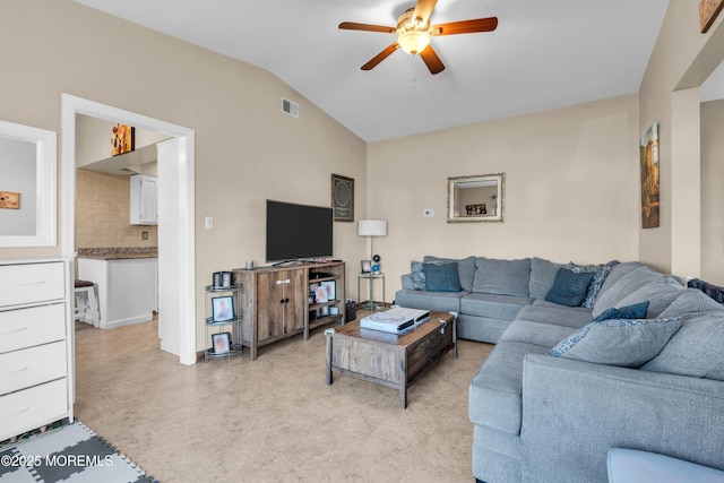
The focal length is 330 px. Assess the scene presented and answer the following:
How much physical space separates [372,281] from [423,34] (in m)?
3.59

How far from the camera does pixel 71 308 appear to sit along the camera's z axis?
6.97 ft

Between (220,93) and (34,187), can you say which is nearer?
(34,187)

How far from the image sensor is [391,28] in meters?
2.31

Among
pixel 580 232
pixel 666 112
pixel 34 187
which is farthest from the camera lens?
pixel 580 232

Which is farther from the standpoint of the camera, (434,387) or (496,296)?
(496,296)

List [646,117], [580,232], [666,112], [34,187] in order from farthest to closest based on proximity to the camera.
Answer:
[580,232], [646,117], [666,112], [34,187]

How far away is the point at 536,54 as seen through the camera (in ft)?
10.1

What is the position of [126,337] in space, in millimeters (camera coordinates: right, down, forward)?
(-2680, 1093, 3775)

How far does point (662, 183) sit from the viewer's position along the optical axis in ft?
8.89

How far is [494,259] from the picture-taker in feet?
14.1

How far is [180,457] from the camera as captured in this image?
5.73ft

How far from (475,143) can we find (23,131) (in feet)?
14.9

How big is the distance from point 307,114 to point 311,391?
3345 millimetres

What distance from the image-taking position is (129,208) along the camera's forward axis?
207 inches

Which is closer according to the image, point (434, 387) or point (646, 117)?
point (434, 387)

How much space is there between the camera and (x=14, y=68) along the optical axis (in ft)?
6.78

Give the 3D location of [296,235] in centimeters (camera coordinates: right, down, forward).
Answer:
(-79, -7, 401)

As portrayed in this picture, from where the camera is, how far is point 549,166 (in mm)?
4145

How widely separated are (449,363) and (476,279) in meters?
1.44

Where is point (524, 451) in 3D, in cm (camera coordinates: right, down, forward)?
(65, 84, 133)

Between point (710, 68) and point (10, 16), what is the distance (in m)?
4.40

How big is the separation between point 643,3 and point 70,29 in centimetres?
411
